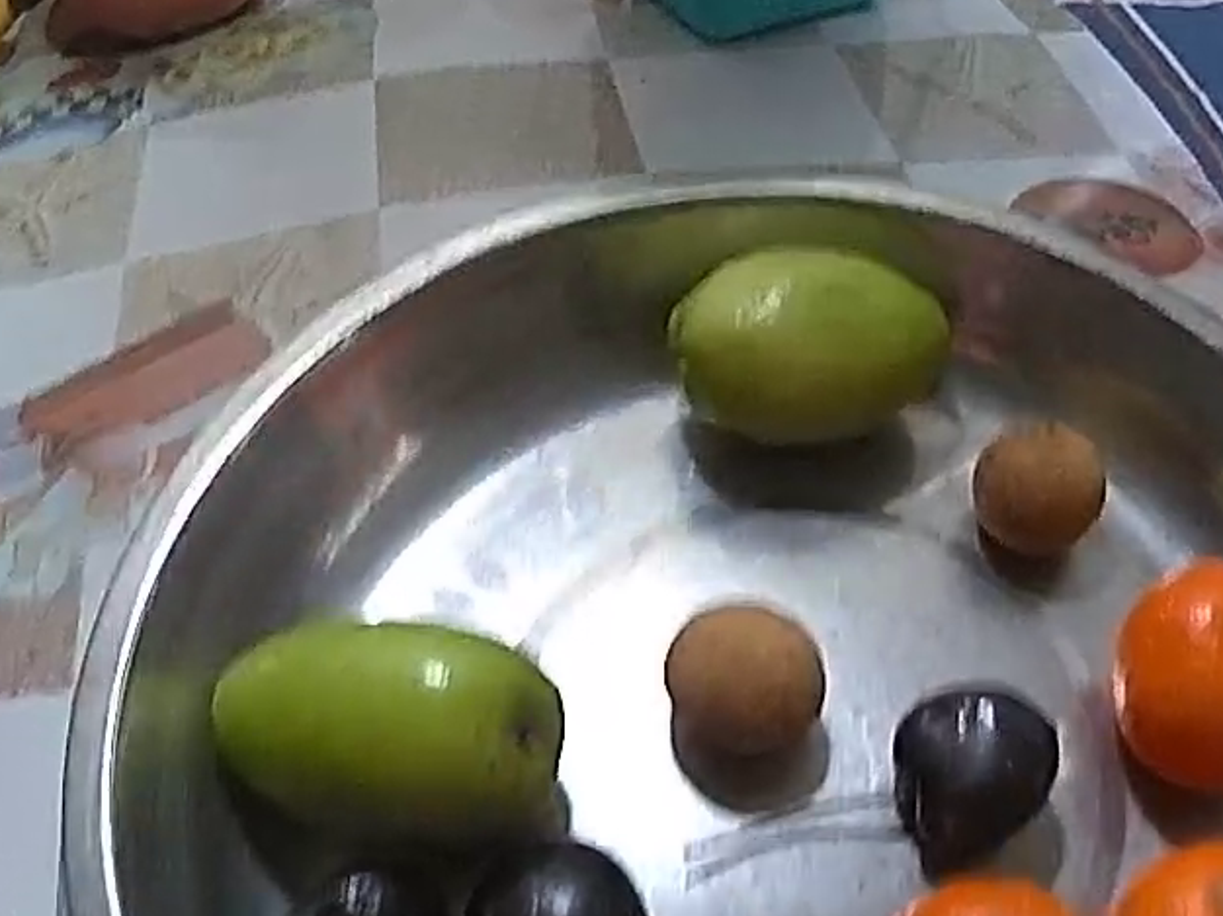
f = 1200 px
Q: Would the green mango at (387, 735) make it through a 3 inches-wide passage?
A: yes
Q: How far does the camera sit from the green mango at (387, 735), in inches?
A: 7.0 inches
Q: how long is the green mango at (387, 735) actually, not in the image
Use inches.
A: 2.2 inches
